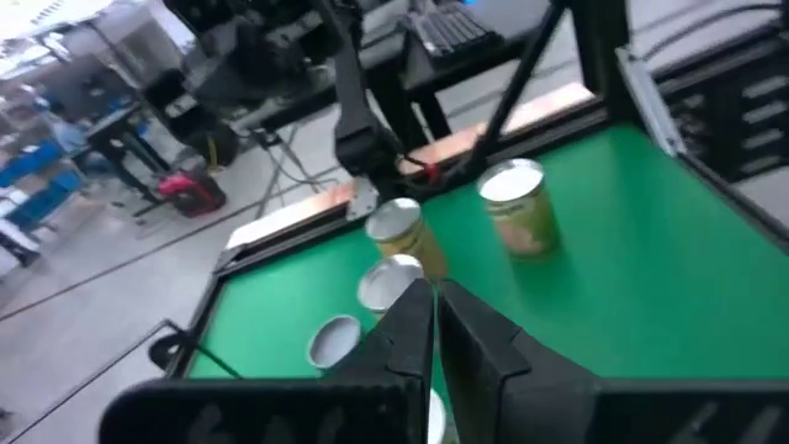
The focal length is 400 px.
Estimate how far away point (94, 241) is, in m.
4.30
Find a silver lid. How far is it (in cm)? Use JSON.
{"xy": [396, 216], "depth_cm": 47.3}
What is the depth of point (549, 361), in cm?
6.3
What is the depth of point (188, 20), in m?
0.32
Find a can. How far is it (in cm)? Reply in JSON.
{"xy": [511, 185], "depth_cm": 41.9}
